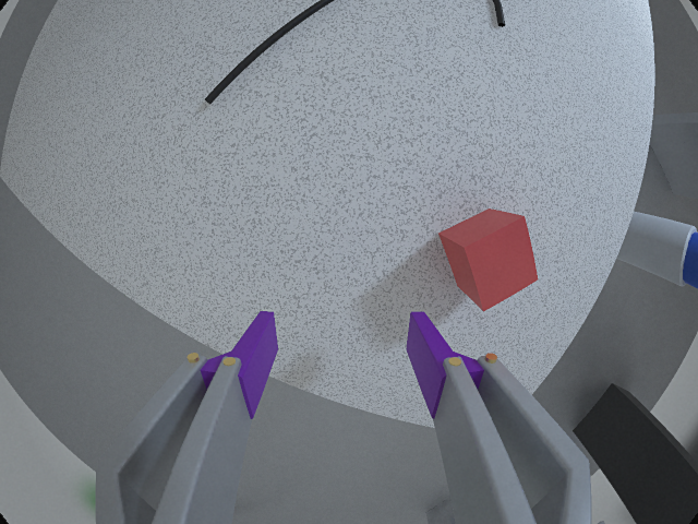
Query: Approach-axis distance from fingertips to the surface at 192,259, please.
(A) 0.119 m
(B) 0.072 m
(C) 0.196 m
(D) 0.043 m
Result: (D) 0.043 m
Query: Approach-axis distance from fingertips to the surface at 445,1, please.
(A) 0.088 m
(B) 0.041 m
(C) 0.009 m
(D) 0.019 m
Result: (B) 0.041 m
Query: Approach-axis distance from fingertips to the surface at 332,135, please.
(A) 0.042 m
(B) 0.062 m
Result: (A) 0.042 m
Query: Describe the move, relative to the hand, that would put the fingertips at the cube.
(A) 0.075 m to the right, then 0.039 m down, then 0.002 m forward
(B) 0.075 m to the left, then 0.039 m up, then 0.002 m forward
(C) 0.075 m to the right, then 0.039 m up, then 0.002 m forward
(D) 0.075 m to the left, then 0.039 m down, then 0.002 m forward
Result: (C) 0.075 m to the right, then 0.039 m up, then 0.002 m forward
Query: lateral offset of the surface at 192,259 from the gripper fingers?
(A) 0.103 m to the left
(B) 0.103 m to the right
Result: (A) 0.103 m to the left
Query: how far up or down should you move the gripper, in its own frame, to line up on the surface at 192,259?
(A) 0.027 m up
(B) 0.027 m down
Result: (A) 0.027 m up
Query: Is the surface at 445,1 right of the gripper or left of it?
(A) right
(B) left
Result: (A) right
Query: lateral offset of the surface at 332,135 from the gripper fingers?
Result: 0.005 m to the left
